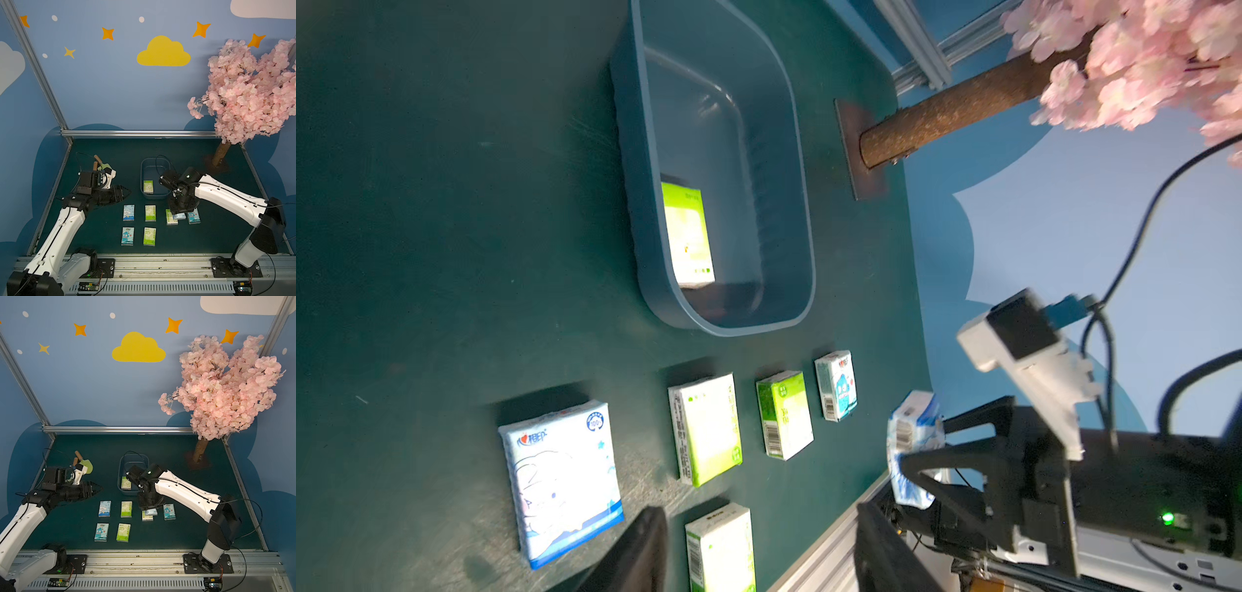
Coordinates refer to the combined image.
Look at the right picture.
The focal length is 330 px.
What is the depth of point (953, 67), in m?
0.652
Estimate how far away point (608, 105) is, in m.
0.244
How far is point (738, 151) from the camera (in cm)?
33.5
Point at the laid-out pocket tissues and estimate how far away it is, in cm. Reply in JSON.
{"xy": [560, 476], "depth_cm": 18.5}
